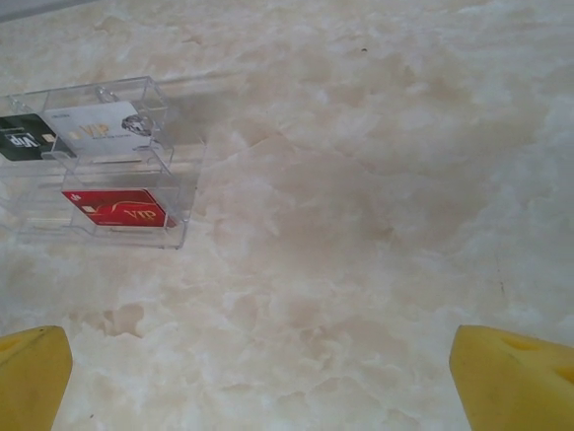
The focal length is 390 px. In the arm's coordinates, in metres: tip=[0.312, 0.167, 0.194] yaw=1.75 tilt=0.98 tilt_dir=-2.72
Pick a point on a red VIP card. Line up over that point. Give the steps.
Red VIP card: pixel (132, 208)
Where the gripper would land: (354, 380)
Error right in the picture ≈ -0.163 m
Error up in the picture ≈ 0.132 m
Picture right, in the arm's axes = (cos(yaw), sin(yaw)) = (cos(1.75), sin(1.75)) = (-0.178, 0.984)
Picture up, in the arm's axes = (-sin(yaw), cos(yaw)) = (-0.984, -0.178)
Move = error right · picture right + error up · picture up = -0.163 · (-0.178, 0.984) + 0.132 · (-0.984, -0.178) = (-0.101, -0.184) m
New position = tip + move = (0.312, 0.167) + (-0.101, -0.184) = (0.211, -0.017) m
Distance to move = √((-0.101)² + (-0.184)²) = 0.210 m
Lined up already (within 0.02 m)? 0.210 ≥ 0.02, so no
